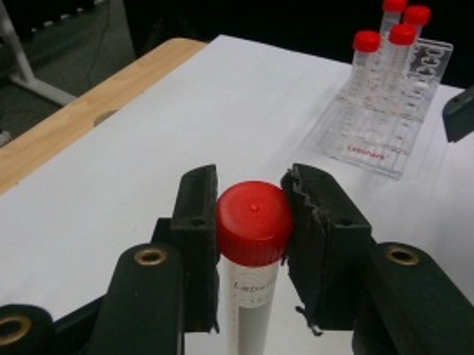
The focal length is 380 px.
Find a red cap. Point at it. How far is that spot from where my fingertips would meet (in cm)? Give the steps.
Where the fingertips would meet: pixel (250, 210), depth ~ 11.4 cm
Red cap: pixel (255, 216), depth ~ 8.8 cm
Forward = object depth - fingertip depth = 8.8 - 11.4 = -2.6 cm
Right of the fingertips ~ -0.1 cm
Down from the fingertips ~ 0.0 cm
Total distance = sqrt(forward**2 + right**2 + down**2) = sqrt((-2.6)**2 + (-0.1)**2 + 0.0**2) = 2.6 cm
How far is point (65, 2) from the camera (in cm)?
223.6
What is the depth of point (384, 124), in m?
0.354
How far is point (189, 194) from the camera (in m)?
0.087
